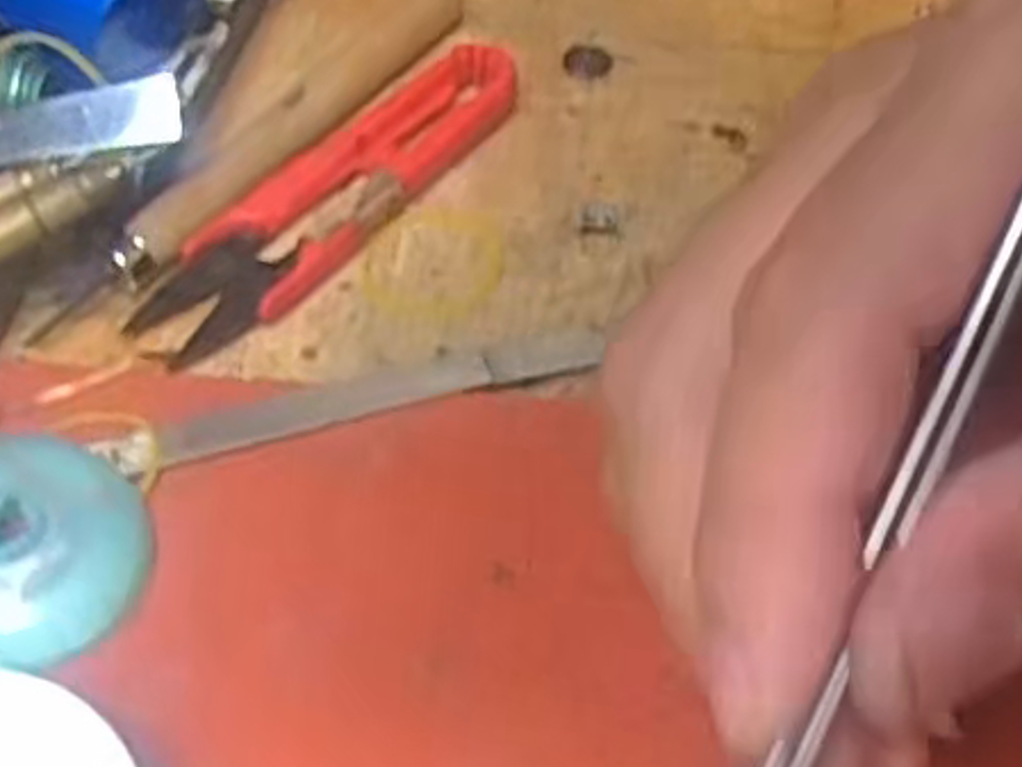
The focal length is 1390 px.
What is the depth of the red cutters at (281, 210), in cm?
28.0
